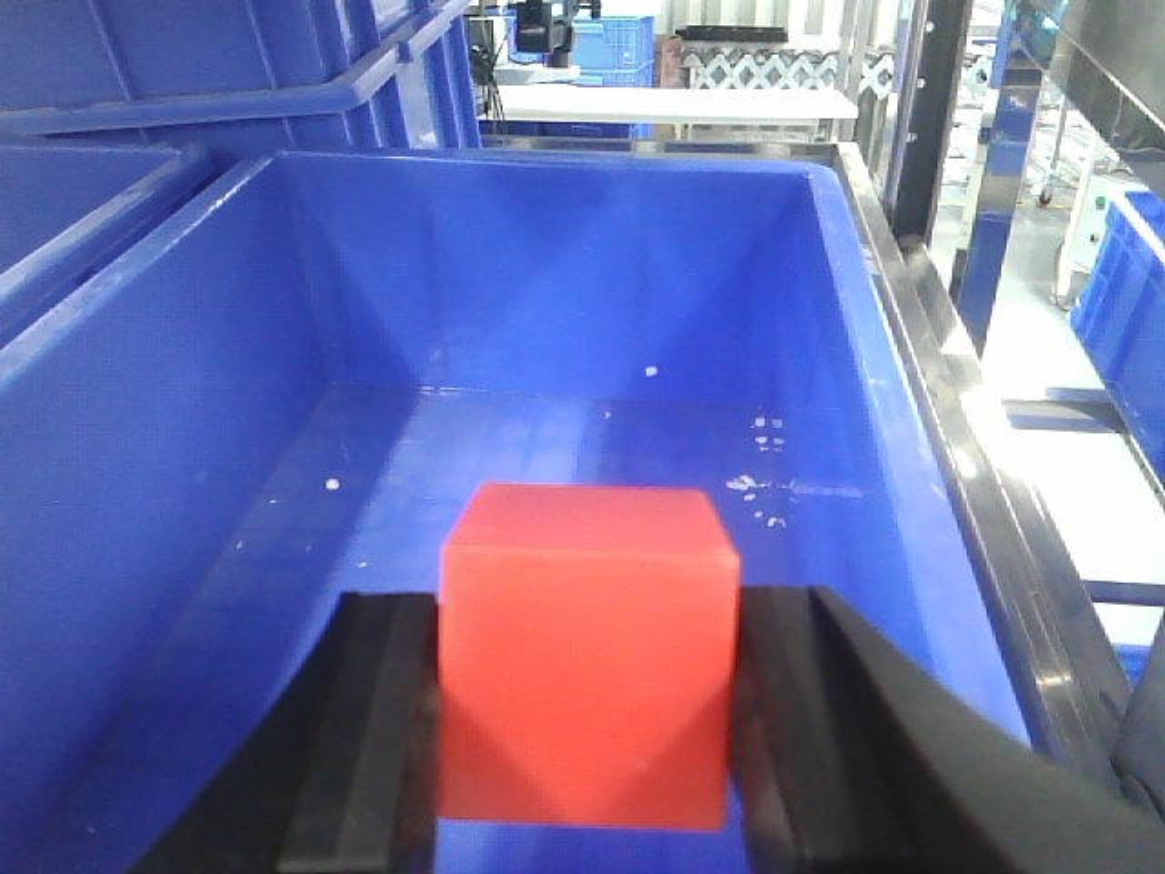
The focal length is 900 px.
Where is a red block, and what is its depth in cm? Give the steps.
Location: (592, 596)
Endpoints: (440, 650), (732, 661)
Apparent span = √((732 - 440)² + (661 - 650)²) = 292 px
Actual span ≈ 3.4 cm
Depth = focal length × actual span / apparent span = 900 × 3.4 / 292 = 10.5 cm
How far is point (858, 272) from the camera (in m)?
0.41
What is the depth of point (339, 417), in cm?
59.5
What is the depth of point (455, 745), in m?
0.11
